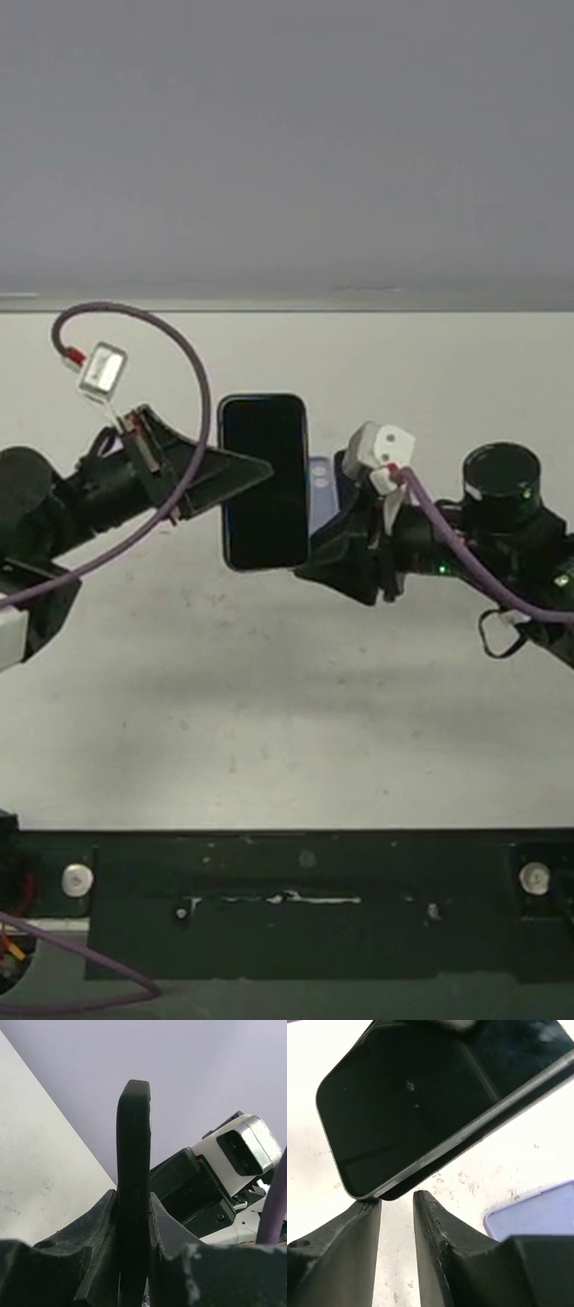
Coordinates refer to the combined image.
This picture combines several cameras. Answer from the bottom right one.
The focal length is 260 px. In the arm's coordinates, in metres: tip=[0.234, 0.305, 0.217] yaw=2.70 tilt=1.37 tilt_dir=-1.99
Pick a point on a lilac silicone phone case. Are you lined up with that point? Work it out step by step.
Lilac silicone phone case: pixel (548, 1210)
Spot straight below the gripper: (396, 1194)
Offset right in the image ≈ 0.186 m
Offset up in the image ≈ 0.056 m (as if seen from straight overhead; perspective puts the point's pixel below the landing spot)
Image right, in the arm's axes = (cos(yaw), sin(yaw)) = (cos(2.70), sin(2.70)) = (-0.904, 0.427)
Image up, in the arm's axes = (-sin(yaw), cos(yaw)) = (-0.427, -0.904)
Move = offset right × image right + offset up × image up = 0.186 × (-0.904, 0.427) + 0.056 × (-0.427, -0.904) = (-0.192, 0.029) m
Goal = tip + move = (0.234, 0.305) + (-0.192, 0.029) = (0.042, 0.334) m
Length of the move = √((-0.192)² + 0.029²) = 0.194 m
Lined up (within 0.02 m)? 0.194 ≥ 0.02, so no
